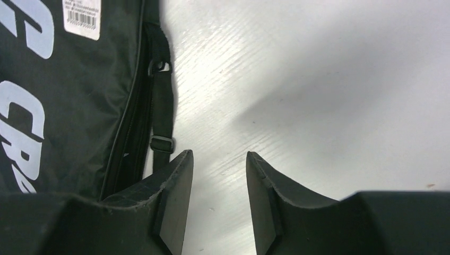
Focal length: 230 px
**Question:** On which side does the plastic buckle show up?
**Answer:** left

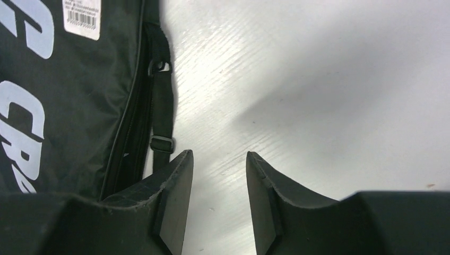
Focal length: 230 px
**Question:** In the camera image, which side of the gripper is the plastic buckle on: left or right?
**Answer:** left

